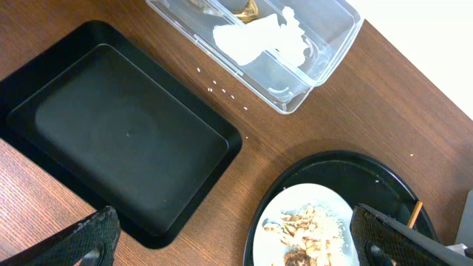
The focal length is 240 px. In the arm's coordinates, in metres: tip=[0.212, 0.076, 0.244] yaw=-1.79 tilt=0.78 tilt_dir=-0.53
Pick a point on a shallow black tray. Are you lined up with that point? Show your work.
Shallow black tray: pixel (104, 120)
Going straight down, the gripper lands at: (183, 205)
Error right in the picture ~ -0.114 m
Error up in the picture ~ 0.112 m
Picture right, in the arm's axes = (cos(yaw), sin(yaw)) = (cos(-1.79), sin(-1.79)) = (-0.217, -0.976)
Picture up, in the arm's axes = (-sin(yaw), cos(yaw)) = (0.976, -0.217)
Move = error right * picture right + error up * picture up = -0.114 * (-0.217, -0.976) + 0.112 * (0.976, -0.217) = (0.134, 0.087) m
Target = tip + move = (0.212, 0.076) + (0.134, 0.087) = (0.346, 0.163) m
Length of the move = sqrt(0.134**2 + 0.087**2) = 0.160 m
Lined up (within 0.02 m)? 0.160 >= 0.02, so no
